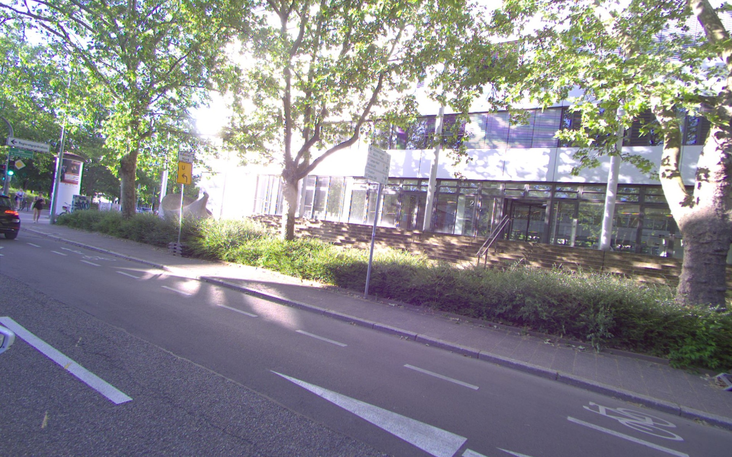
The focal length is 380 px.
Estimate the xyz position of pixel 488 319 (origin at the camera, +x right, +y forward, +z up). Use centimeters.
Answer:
(255, 796, -164)

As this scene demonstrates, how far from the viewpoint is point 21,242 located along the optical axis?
1219 cm

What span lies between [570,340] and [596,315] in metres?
0.63

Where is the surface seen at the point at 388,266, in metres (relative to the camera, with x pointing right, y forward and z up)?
(0.56, 9.87, -0.69)

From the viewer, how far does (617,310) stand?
675 cm

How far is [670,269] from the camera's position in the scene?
12769 mm

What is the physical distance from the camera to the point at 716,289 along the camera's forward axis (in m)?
6.53

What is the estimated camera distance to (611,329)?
685 centimetres

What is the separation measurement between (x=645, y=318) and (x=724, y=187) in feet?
8.59

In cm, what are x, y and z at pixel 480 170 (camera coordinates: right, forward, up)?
(634, 2107, 369)

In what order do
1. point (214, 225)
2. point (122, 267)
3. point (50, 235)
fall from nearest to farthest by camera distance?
point (122, 267), point (214, 225), point (50, 235)

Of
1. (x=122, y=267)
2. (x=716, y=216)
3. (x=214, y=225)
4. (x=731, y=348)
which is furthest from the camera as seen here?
(x=214, y=225)

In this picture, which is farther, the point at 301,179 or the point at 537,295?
the point at 301,179

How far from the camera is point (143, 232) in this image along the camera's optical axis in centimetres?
1496

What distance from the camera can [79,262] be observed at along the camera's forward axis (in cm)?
995

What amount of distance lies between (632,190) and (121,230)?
26.2 meters

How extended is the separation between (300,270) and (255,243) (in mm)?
2767

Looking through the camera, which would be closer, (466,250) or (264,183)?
(466,250)

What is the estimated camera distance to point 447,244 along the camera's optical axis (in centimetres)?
1662

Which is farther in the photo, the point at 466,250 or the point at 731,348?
the point at 466,250

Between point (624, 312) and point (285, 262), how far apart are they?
8.17 meters

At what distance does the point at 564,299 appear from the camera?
7.48m

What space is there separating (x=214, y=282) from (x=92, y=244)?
7.85 metres
